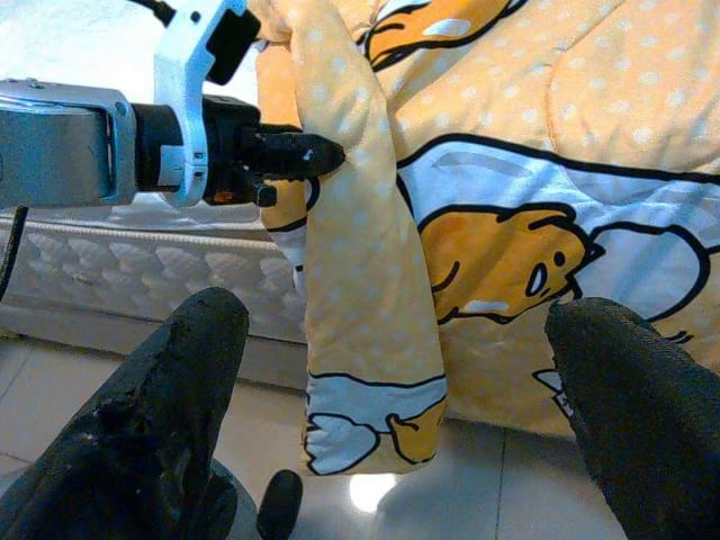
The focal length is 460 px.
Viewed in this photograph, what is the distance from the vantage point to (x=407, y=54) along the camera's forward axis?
1.115 feet

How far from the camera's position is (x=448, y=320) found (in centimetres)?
41.8

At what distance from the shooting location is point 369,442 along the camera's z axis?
1.611 ft

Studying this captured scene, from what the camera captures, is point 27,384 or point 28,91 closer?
point 28,91

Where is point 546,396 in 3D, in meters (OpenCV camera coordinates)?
(0.203, 0.140, 0.495)

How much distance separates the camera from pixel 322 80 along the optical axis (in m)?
0.306

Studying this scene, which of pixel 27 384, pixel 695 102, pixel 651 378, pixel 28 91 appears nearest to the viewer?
pixel 651 378

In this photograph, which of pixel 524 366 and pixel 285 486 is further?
pixel 285 486

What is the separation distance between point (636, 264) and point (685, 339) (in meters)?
0.089

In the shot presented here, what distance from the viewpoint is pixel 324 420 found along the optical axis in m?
0.472

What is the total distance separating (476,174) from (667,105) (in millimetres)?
124

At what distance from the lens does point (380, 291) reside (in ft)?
1.201

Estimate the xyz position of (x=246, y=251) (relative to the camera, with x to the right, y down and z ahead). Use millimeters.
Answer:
(-125, -18, 505)

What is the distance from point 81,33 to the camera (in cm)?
60.4

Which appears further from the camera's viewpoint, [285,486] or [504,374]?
[285,486]

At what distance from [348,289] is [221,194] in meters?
0.138

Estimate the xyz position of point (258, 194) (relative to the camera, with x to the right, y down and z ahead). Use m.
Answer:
(-0.057, -0.042, 0.257)

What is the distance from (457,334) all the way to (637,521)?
36.6cm

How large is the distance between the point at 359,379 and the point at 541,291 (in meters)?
0.182

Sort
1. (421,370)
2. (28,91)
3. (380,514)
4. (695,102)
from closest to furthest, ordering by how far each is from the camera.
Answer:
(28,91), (695,102), (421,370), (380,514)

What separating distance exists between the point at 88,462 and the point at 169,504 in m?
0.013

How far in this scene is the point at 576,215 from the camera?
1.044 ft

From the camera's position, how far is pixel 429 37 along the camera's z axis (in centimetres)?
34.2
